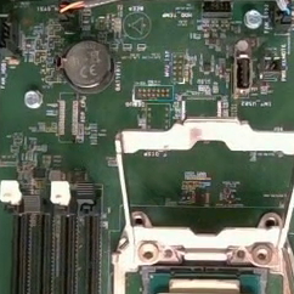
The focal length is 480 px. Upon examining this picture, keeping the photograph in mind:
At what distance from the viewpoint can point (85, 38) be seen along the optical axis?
214mm

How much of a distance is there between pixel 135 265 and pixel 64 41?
101mm

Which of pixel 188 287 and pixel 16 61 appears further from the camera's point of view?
pixel 16 61

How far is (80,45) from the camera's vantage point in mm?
206

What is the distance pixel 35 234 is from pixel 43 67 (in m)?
0.072

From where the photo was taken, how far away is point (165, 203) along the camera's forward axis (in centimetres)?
20.3

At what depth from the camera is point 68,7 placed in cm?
19.5

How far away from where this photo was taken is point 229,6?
204mm

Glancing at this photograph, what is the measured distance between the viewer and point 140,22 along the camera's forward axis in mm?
213

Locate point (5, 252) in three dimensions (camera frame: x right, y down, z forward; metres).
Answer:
(-0.060, 0.045, 0.206)

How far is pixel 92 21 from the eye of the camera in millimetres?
214

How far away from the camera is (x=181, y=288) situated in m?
0.192

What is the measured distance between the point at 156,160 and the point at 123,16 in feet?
0.214

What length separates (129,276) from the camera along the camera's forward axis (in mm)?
200

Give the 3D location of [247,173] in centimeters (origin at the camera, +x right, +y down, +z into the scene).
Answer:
(4.3, 1.1, 20.1)

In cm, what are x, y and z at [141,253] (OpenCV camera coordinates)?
(-0.2, 4.3, 19.5)

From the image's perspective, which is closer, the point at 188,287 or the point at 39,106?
the point at 188,287

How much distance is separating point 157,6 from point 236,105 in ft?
0.183

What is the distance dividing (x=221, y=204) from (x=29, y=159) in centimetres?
8.5
